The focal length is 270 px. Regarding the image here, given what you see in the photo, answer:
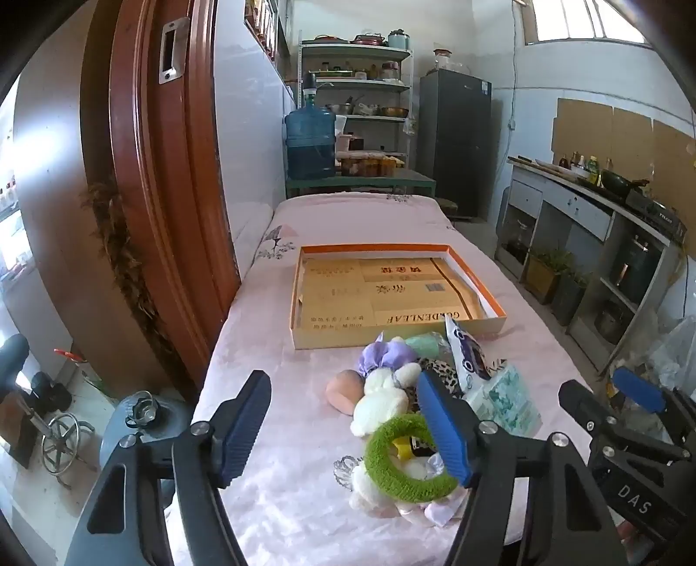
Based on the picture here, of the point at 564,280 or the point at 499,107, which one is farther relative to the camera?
the point at 499,107

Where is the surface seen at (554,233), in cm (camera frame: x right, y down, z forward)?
(129.6, -43.8, 123.7)

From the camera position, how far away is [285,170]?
4.060 feet

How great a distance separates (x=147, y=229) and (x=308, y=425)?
0.34 metres

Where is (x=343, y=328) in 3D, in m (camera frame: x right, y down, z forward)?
(-0.002, 0.029, 0.315)

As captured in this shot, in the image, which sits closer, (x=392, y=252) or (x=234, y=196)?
(x=234, y=196)

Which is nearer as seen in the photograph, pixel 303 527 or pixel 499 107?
pixel 303 527

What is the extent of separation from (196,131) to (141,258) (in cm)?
21.2

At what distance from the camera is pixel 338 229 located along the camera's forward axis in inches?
25.60

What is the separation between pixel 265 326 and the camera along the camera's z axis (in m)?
0.36

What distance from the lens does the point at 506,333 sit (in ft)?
1.15

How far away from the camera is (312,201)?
856 mm

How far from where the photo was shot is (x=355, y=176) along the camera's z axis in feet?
4.22

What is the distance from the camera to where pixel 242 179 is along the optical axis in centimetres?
48.7

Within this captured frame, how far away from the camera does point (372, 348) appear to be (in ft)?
0.86

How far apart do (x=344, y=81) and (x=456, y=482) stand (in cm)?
254.5

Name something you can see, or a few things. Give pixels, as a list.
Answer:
- green ring (407, 457)
- shallow box (400, 333)

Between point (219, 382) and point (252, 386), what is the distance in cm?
22.3
